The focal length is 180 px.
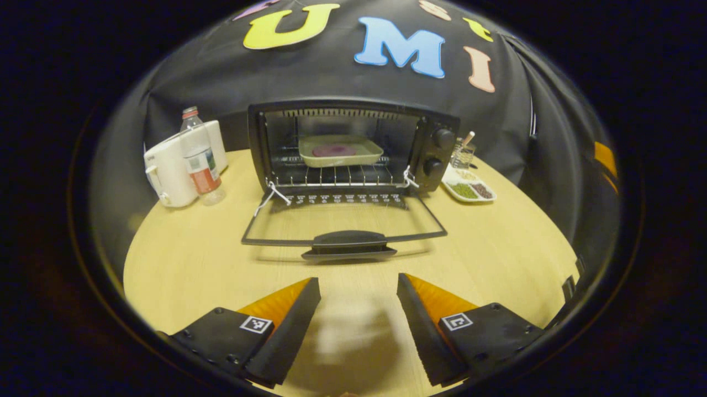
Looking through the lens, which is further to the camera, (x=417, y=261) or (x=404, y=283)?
(x=417, y=261)

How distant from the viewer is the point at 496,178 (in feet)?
1.640

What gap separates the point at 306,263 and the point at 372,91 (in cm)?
60.3

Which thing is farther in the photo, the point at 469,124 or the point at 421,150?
the point at 469,124

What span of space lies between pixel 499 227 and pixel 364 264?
0.327 m

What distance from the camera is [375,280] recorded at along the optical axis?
211 millimetres

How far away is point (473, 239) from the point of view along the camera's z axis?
27.4cm

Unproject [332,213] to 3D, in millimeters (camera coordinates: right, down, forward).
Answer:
(-37, 22, 312)

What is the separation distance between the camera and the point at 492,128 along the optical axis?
0.598 m

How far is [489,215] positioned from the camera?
0.328 metres

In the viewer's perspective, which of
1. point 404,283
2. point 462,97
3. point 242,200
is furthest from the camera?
point 462,97

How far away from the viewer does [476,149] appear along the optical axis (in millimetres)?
677

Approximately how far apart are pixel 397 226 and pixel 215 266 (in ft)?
1.019

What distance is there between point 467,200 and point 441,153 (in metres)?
0.160

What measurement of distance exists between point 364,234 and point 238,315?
0.582 feet

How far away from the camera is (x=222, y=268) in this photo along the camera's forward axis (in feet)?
0.638

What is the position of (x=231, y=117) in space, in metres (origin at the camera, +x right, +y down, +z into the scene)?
(-0.429, -0.338, 0.441)

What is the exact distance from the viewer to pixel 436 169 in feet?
0.982

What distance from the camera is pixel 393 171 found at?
360mm

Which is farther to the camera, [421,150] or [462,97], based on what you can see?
[462,97]

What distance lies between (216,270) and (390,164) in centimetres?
40.6

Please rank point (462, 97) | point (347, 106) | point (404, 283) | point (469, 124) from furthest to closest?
point (469, 124) → point (462, 97) → point (347, 106) → point (404, 283)

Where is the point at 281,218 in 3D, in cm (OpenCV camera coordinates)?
(-12.7, 3.1, 29.3)
